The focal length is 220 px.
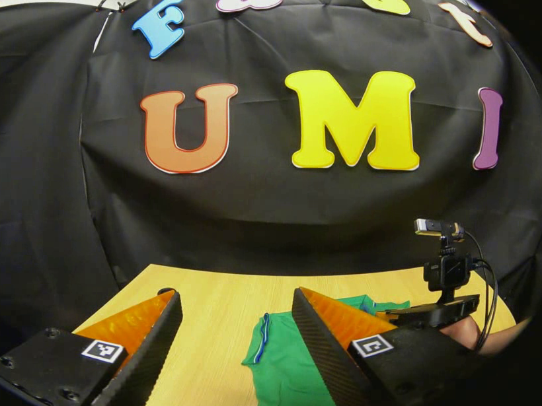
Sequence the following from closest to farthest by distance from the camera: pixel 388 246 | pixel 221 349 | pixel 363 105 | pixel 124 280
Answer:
pixel 221 349 < pixel 363 105 < pixel 388 246 < pixel 124 280

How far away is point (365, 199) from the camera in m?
0.467

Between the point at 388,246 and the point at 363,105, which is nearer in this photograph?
the point at 363,105

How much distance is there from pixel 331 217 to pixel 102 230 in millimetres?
756

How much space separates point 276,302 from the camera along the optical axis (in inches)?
16.60

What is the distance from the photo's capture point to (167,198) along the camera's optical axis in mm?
521

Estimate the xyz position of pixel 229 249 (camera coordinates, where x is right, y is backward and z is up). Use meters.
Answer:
(-0.111, -0.550, -0.143)

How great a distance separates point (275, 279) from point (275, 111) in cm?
46.4

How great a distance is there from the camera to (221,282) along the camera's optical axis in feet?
1.602

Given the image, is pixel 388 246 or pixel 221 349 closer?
pixel 221 349

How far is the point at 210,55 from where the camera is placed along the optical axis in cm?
41.7

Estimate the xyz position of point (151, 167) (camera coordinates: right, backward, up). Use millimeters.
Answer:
(-323, -503, 110)

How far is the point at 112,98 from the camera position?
0.451 metres

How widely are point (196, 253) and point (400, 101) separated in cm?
71.7

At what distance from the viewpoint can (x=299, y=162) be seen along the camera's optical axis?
0.465 m

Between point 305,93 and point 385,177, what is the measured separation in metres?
0.286

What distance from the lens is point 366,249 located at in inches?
20.01

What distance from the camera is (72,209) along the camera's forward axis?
472 mm

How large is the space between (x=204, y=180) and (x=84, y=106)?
0.570 meters

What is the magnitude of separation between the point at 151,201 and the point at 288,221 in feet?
1.259

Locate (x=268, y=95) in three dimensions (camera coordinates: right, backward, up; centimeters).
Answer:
(0.2, -43.4, 28.3)

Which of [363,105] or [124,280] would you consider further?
[124,280]

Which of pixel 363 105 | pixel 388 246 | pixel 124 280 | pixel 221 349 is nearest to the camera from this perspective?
pixel 221 349
